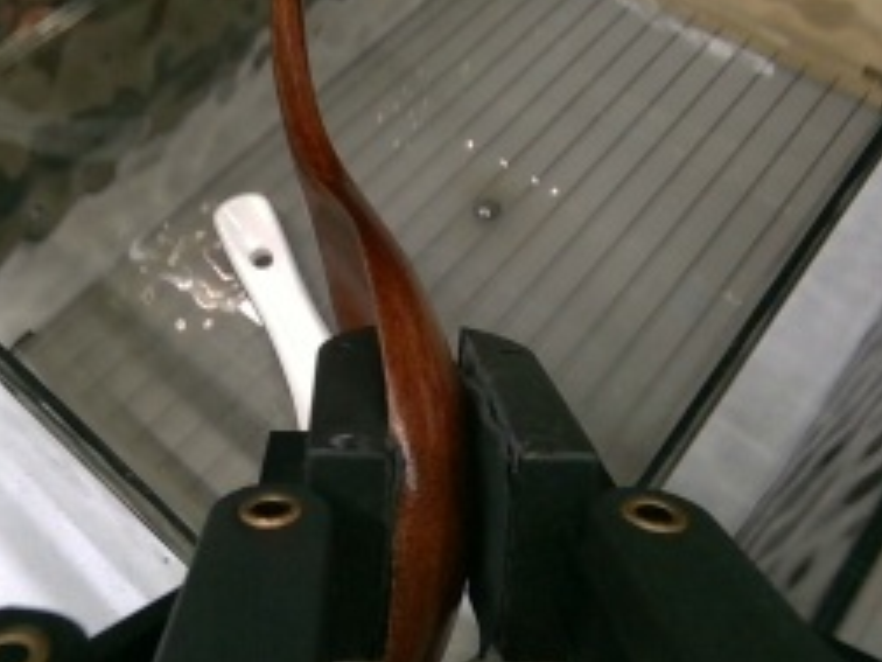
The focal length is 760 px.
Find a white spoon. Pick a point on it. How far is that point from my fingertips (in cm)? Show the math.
Where the fingertips would meet: at (402, 377), depth ≈ 11.2 cm
White spoon: at (278, 288), depth ≈ 20.9 cm
Ahead = object depth − fingertip depth = 20.9 − 11.2 = 9.7 cm
Right of the fingertips ≈ -2.6 cm
Down from the fingertips ≈ -1.9 cm
Total distance = √(ahead² + right² + down²) = √(9.7² + (-2.6)² + (-1.9)²) = 10.2 cm
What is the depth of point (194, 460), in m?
0.193
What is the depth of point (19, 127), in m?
0.199
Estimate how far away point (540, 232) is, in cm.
22.2
